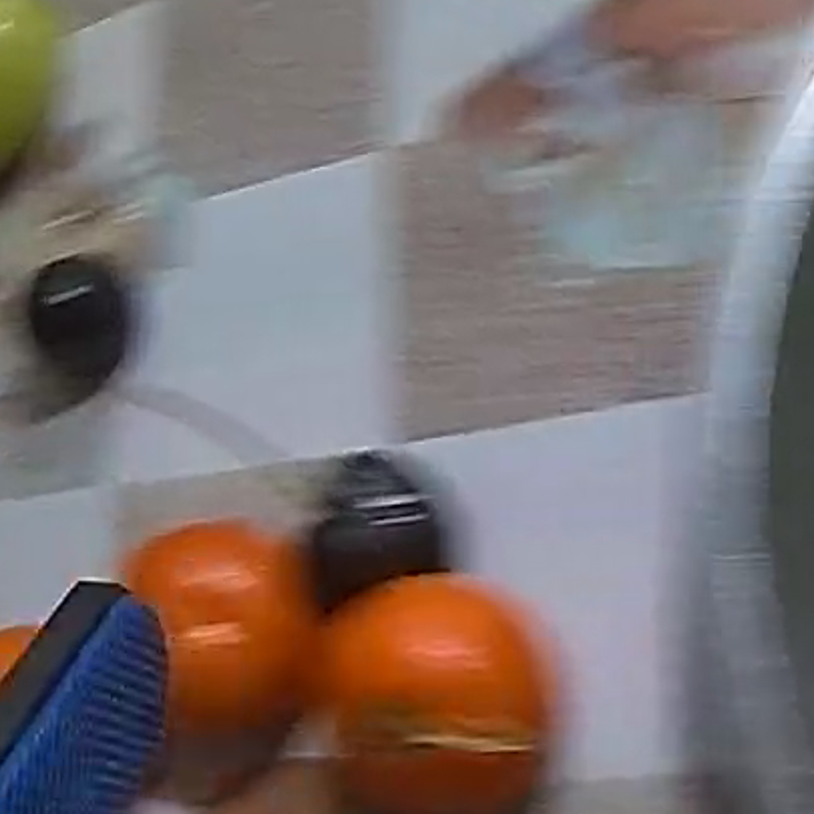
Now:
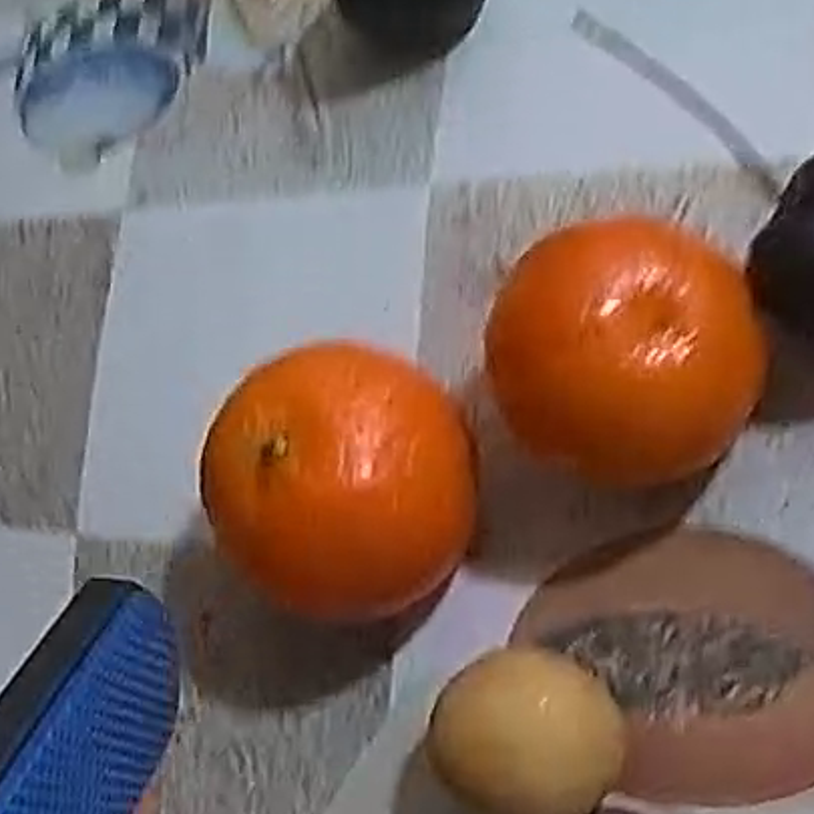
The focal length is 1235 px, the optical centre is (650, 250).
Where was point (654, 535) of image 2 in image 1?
[264, 768]
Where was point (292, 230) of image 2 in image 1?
[20, 526]
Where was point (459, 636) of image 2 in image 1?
out of view
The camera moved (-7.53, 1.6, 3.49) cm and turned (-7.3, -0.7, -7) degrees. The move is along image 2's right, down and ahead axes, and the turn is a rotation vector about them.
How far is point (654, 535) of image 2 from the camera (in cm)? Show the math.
Same point in image 1: (264, 768)
Lens distortion: too large to triangulate
Depth by eye ≈ 17.6 cm
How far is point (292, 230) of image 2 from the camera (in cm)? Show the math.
Same point in image 1: (20, 526)
Lens distortion: too large to triangulate
Depth by eye ≈ 21.0 cm
